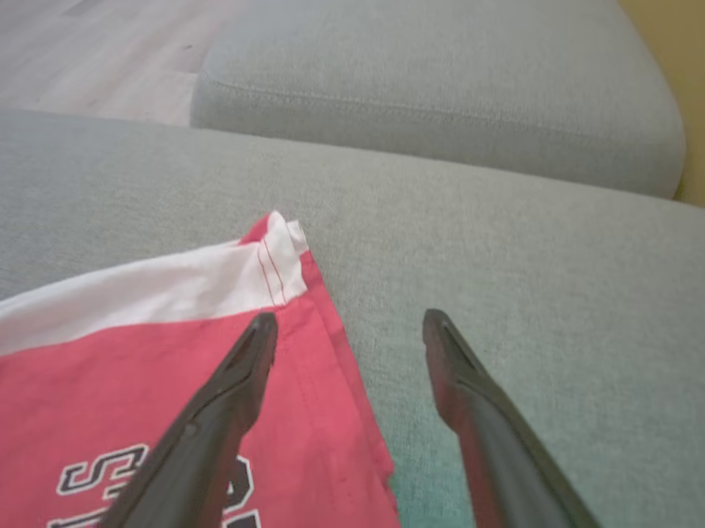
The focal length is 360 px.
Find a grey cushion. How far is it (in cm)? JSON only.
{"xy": [515, 85], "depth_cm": 35.0}
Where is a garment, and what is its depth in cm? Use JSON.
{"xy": [31, 397], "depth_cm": 12.7}
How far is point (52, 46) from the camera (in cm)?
110.2
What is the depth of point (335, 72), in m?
0.362
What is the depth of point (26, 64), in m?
1.046
